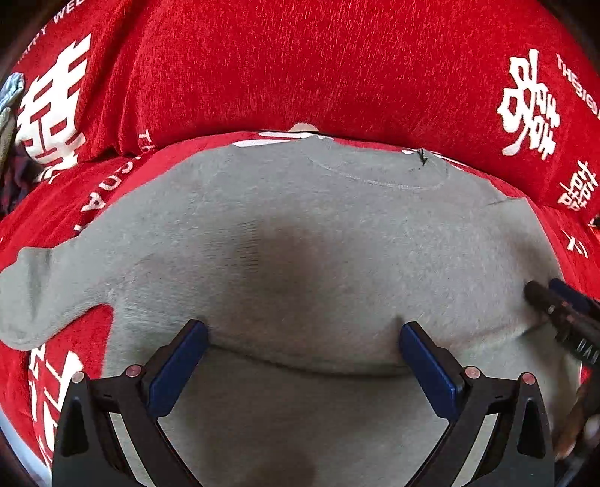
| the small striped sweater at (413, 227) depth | No small striped sweater in view. |
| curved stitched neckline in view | YES. |
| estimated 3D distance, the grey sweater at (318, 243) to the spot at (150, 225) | 12.8cm. |
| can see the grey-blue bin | NO. |
